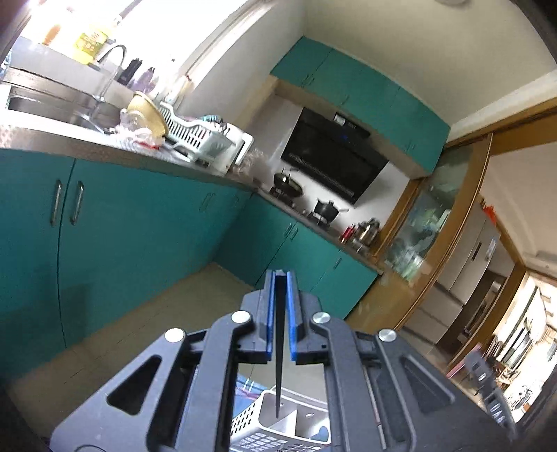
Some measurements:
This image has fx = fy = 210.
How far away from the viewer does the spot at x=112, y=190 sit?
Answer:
roughly 1.4 feet
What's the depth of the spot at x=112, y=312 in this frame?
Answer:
roughly 2.1 feet
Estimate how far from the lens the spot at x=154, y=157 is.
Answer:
roughly 1.6 feet
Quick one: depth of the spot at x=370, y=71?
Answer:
roughly 5.2 feet
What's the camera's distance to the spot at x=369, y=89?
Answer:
roughly 5.2 feet
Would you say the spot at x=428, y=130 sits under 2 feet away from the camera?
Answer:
no
